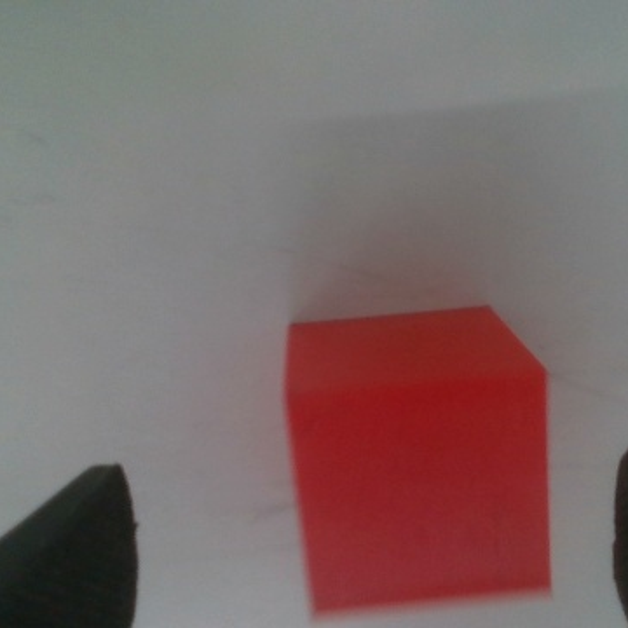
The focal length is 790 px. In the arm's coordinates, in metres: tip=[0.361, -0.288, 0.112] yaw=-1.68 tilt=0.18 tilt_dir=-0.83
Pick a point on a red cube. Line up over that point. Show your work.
Red cube: pixel (416, 386)
Spot straight below the gripper: (364, 451)
Gap right in the picture ≈ 0.010 m
Gap up in the picture ≈ 0.012 m
Picture right, in the arm's axes = (cos(yaw), sin(yaw)) = (cos(-1.68), sin(-1.68)) = (-0.109, -0.994)
Picture up, in the arm's axes = (-sin(yaw), cos(yaw)) = (0.994, -0.109)
Move = gap right · picture right + gap up · picture up = 0.010 · (-0.109, -0.994) + 0.012 · (0.994, -0.109) = (0.011, -0.011) m
Goal = tip + move = (0.361, -0.288) + (0.011, -0.011) = (0.372, -0.299) m
Distance to move = √(0.011² + (-0.011)²) = 0.016 m
Lined up to begin with (within 0.02 m)? 0.016 < 0.02, so yes
